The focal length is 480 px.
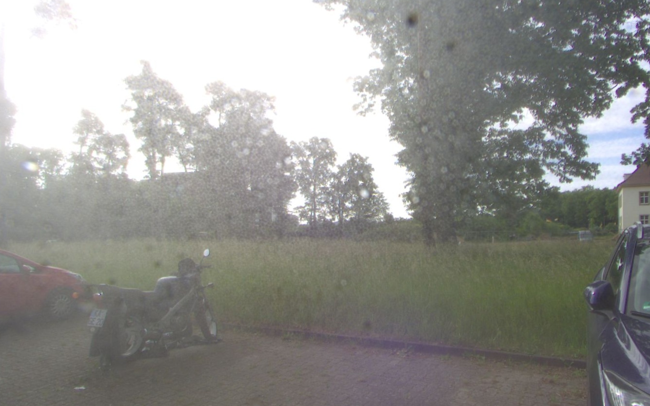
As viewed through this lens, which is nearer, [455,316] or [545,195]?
[455,316]

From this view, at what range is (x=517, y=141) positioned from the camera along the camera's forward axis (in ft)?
89.4

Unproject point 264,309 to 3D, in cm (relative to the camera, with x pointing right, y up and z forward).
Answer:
(-103, -174, 803)

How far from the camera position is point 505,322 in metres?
6.40

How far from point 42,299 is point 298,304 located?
15.3 feet

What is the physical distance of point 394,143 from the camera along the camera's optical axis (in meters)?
32.4

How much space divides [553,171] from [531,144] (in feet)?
7.27

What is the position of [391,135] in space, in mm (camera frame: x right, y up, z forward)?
(4026, 3904, 29363)

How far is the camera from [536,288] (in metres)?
7.20

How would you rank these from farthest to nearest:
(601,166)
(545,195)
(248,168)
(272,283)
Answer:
(248,168)
(545,195)
(601,166)
(272,283)

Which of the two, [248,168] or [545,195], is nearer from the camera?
[545,195]

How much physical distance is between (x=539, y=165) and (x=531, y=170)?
129 cm

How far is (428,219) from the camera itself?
71.2 ft

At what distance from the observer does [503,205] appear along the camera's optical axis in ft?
82.9

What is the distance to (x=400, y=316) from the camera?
6.87 meters

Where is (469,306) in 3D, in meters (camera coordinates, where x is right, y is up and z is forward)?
(2.06, -1.43, 6.75)

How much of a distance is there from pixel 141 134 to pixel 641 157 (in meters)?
50.8

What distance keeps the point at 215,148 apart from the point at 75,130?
102 ft

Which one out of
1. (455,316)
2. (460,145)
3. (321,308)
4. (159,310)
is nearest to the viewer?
(159,310)

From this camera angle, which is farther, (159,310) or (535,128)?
(535,128)

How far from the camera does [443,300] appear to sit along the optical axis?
22.4ft

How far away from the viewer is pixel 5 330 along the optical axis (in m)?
7.95

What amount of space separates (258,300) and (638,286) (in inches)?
241
